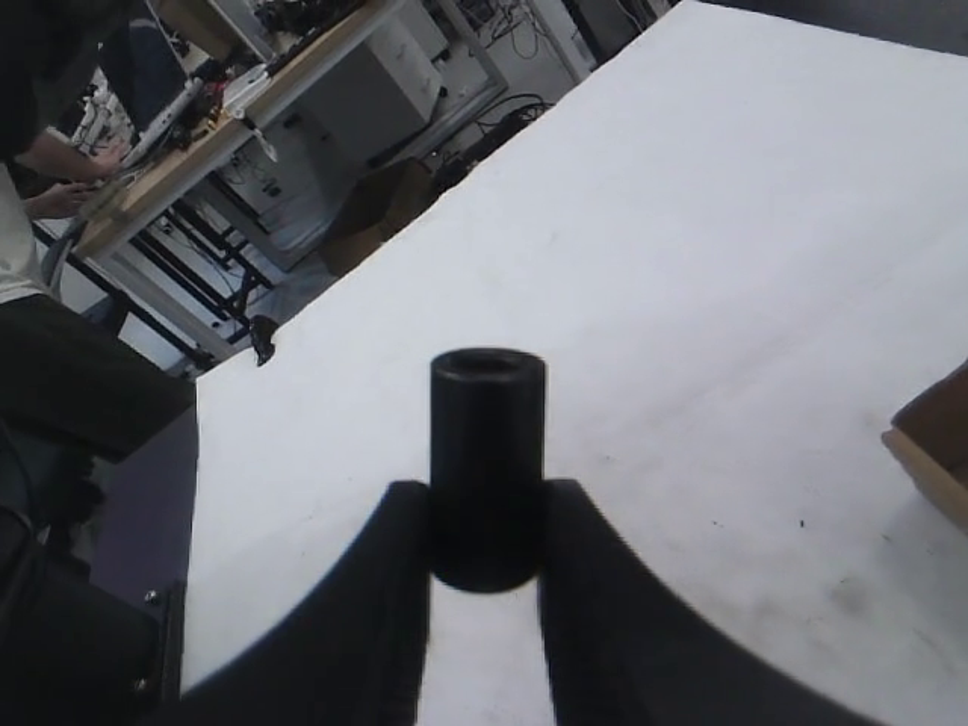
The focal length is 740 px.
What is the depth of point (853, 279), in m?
0.360
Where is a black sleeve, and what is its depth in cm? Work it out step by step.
Pixel: (484, 465)
Edge pixels: (487, 348), (487, 593)
Span in the image = 593 − 348 = 245 px
Actual span ≈ 3.6 cm
Distance = focal length × actual span ÷ span in the image = 740 × 3.6 ÷ 245 = 10.9 cm
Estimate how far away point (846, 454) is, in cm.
30.2
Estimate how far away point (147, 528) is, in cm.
61.7
